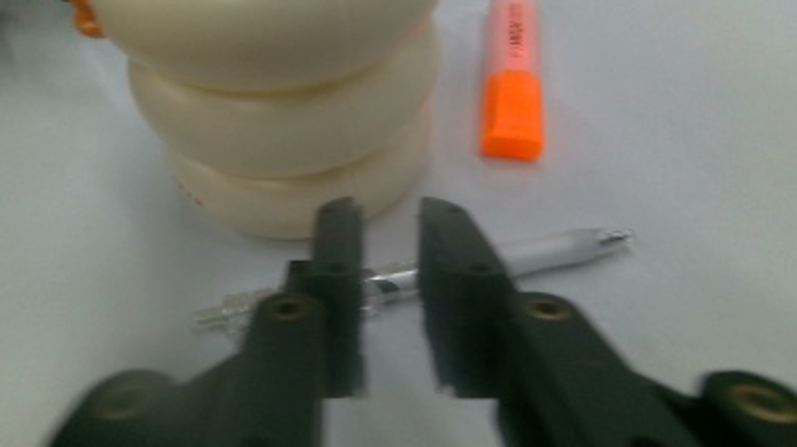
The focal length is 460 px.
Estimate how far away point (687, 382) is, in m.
0.132
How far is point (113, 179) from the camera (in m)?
0.196
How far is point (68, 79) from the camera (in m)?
0.243
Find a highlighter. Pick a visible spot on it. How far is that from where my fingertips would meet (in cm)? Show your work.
Where the fingertips would meet: pixel (383, 234), depth ≈ 11.2 cm
Highlighter: pixel (511, 96), depth ≈ 19.3 cm
Forward = object depth - fingertip depth = 19.3 - 11.2 = 8.1 cm
Right of the fingertips ≈ 6.0 cm
Down from the fingertips ≈ -5.3 cm
Straight-line distance = √(forward² + right² + down²) = √(8.1² + 6.0² + (-5.3)²) = 11.4 cm
